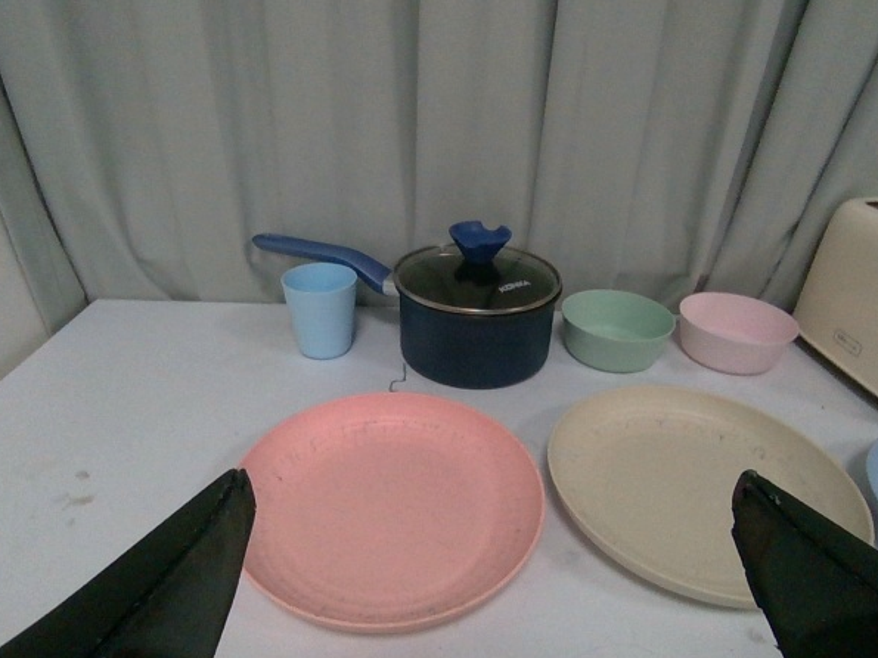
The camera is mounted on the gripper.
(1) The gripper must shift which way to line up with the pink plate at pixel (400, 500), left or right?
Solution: Left.
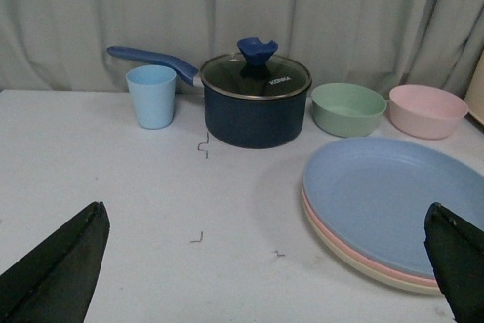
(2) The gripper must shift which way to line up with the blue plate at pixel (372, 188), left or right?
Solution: Right.
